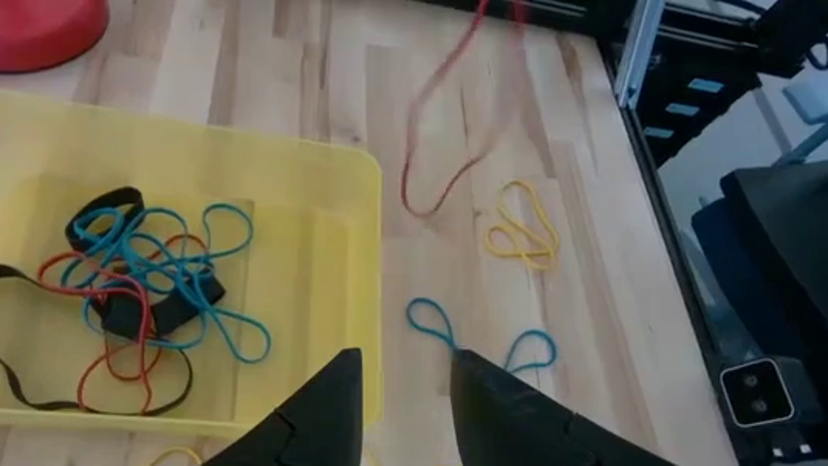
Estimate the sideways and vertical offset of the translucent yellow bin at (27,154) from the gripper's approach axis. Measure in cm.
left 23.5 cm and up 2.3 cm

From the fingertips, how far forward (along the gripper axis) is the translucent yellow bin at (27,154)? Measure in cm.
about 24.2 cm

